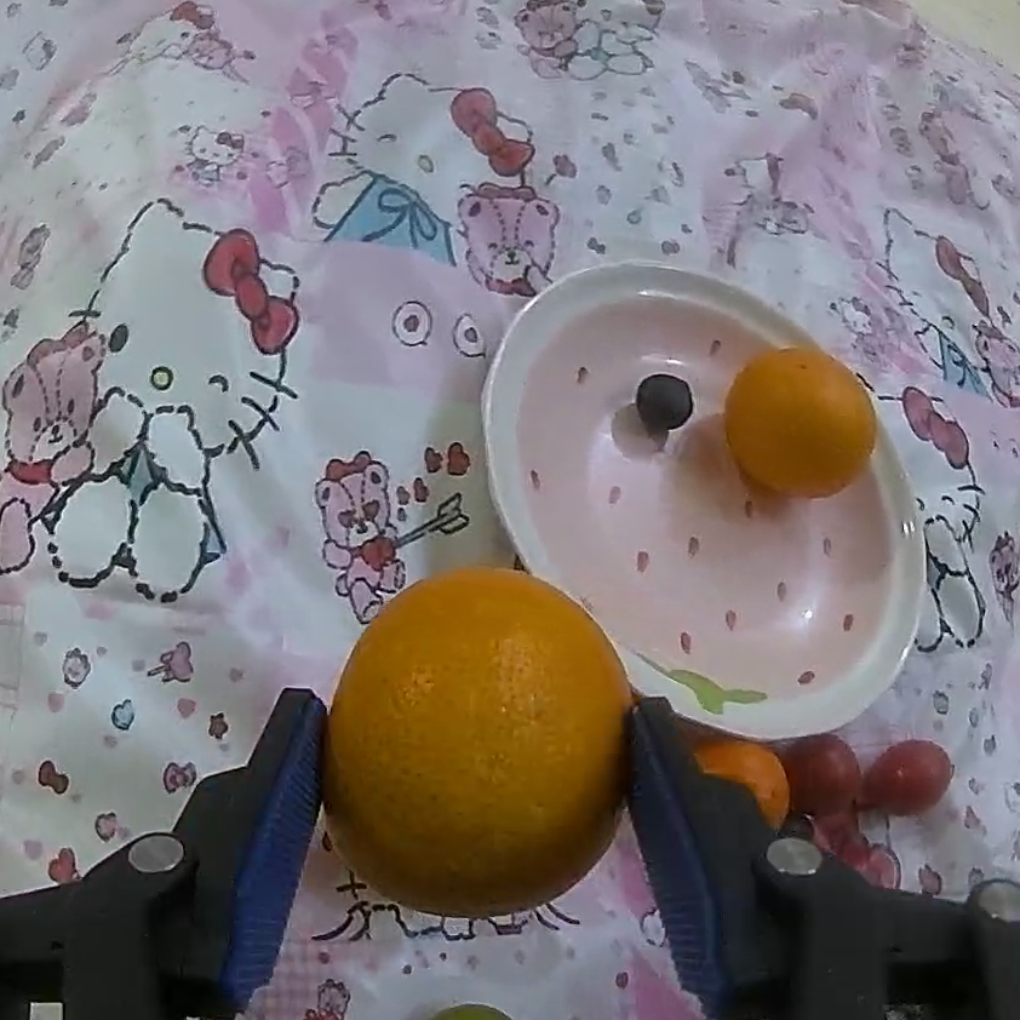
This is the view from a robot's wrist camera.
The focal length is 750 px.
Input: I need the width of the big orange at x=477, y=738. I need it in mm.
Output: 46 mm
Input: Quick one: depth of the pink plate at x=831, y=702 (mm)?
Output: 235 mm
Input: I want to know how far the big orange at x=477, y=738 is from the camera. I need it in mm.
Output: 101 mm
